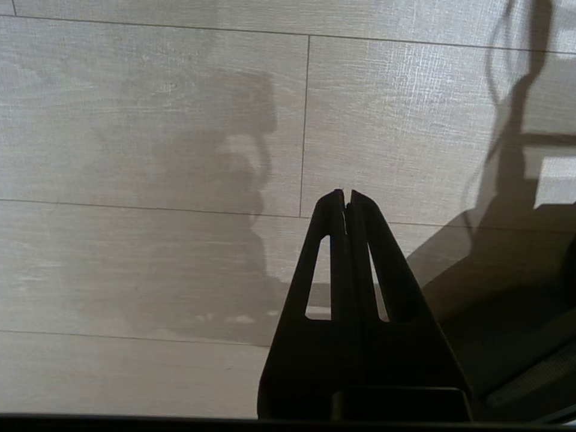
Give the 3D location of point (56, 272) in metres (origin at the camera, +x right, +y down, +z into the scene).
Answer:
(-0.296, 0.073, 0.515)

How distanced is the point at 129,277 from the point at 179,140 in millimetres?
198

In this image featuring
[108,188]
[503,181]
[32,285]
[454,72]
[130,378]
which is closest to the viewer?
[454,72]

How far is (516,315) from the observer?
1.431ft

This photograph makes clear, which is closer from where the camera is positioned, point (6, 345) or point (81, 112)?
point (81, 112)

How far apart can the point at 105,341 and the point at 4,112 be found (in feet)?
1.026

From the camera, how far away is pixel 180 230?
0.477 meters

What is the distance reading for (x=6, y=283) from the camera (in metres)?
0.527

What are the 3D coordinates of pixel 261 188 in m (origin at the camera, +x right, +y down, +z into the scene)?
(-0.029, -0.032, 0.448)

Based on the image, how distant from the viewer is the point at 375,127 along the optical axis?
41.2 cm

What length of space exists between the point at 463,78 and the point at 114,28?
35.1cm

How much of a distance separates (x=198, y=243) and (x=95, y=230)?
0.127m

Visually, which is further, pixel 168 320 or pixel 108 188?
pixel 168 320

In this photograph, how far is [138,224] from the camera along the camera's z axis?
0.478 metres

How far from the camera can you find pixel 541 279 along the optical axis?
1.542 feet

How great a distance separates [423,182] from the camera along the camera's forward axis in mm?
432

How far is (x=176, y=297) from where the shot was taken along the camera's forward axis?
1.696ft

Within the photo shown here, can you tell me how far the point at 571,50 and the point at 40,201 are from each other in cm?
60.1

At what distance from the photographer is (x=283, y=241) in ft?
1.552

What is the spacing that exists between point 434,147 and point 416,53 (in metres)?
0.100

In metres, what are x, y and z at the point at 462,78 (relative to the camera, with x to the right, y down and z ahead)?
(0.177, -0.140, 0.386)

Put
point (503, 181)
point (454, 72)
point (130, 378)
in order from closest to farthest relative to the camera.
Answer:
point (454, 72) → point (503, 181) → point (130, 378)

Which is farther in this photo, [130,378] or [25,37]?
[130,378]
